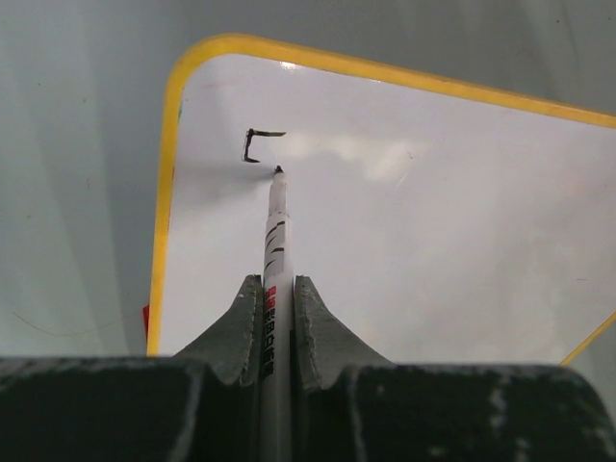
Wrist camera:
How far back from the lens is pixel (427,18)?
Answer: 452 millimetres.
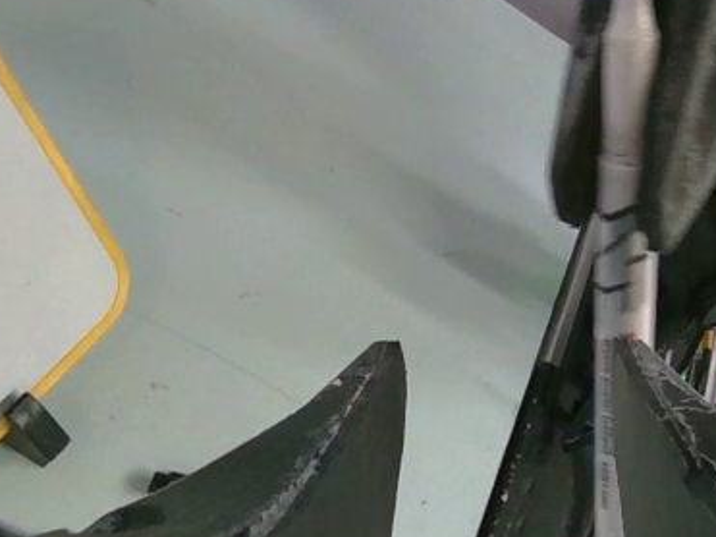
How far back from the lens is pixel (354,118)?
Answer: 576 millimetres.
